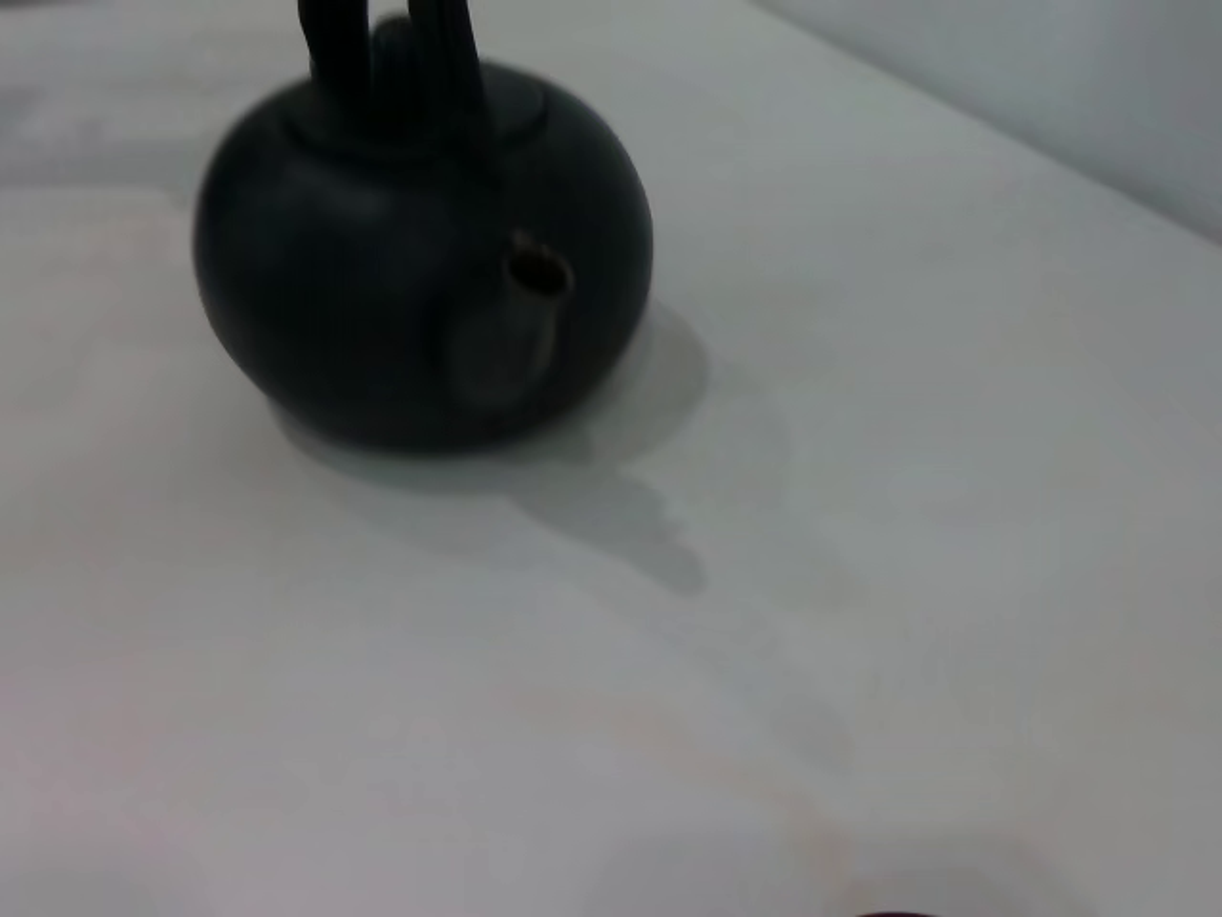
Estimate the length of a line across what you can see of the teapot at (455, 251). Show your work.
Physical size ≈ 12.3 cm
Endpoints: (232, 129), (625, 344)
Size in pixels = √((625 − 232)² + (344 − 129)²) = 448 px
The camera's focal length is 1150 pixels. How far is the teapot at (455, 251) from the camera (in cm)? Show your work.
Distance = focal length × physical size / size in pixels = 1150 × 12.3 / 448 = 31.6 cm
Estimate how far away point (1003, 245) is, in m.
0.443
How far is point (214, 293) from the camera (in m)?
0.319
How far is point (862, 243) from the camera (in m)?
0.444
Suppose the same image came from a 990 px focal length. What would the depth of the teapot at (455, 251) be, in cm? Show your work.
Distance = focal length × physical size / size in pixels = 990 × 12.3 / 448 = 27.2 cm
